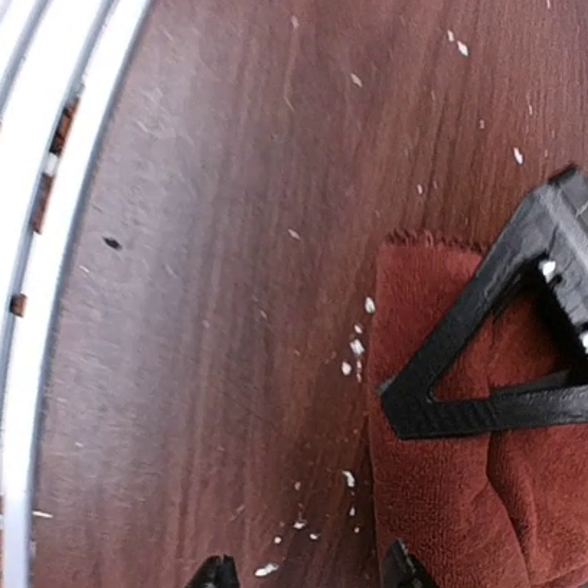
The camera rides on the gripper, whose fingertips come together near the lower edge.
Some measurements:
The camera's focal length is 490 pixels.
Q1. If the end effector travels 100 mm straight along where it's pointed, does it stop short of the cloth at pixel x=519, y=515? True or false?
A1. False.

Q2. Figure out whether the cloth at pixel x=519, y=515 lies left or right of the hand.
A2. Right.

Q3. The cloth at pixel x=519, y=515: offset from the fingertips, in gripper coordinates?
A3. Right 75 mm / down 40 mm / forward 50 mm.

